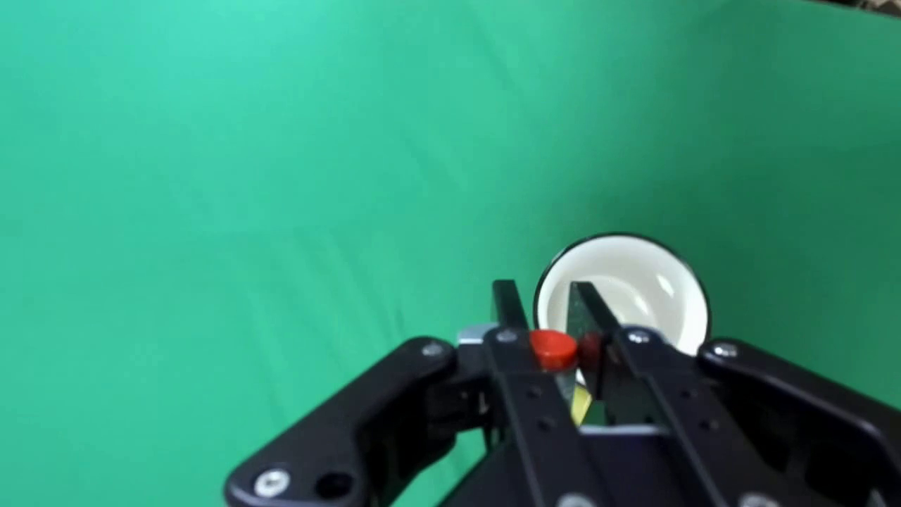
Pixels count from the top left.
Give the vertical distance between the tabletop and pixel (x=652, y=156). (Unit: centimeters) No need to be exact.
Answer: around 0 cm
